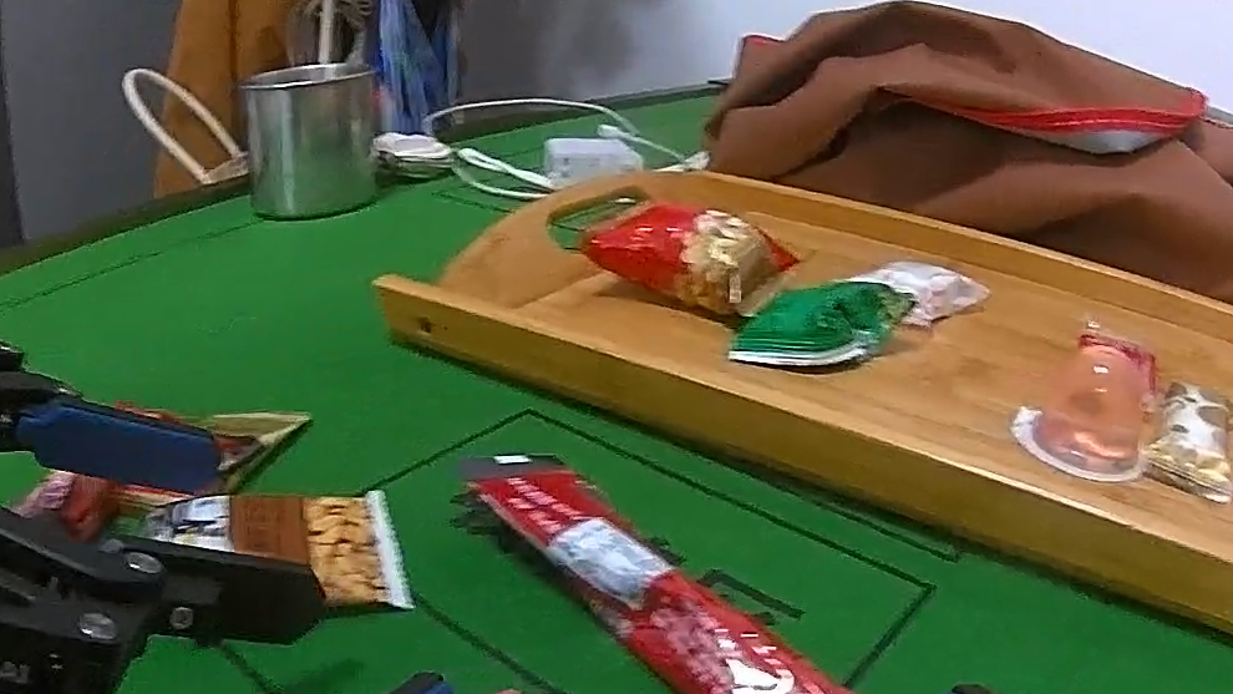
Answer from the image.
Operator: Were the wrist camera rolled upside down about its lens axis, would the brown peanut packet @ <349, 546> show up to the right or left of the green packet @ <812, 327>?
Robot: right
Operator: So that the arms' paths don't cross, which object should the left-hand arm in the image handle, the brown peanut packet @ <349, 546> or the green packet @ <812, 327>?
Robot: the brown peanut packet
Operator: To push the wooden tray @ <958, 395> off the farther of the photo's left and right edges, which side of it do I poke, right or left?
Robot: right
Operator: Which of the green packet @ <812, 327> or the brown peanut packet @ <349, 546> sits with a smaller gap to the image's lower border?
Robot: the brown peanut packet
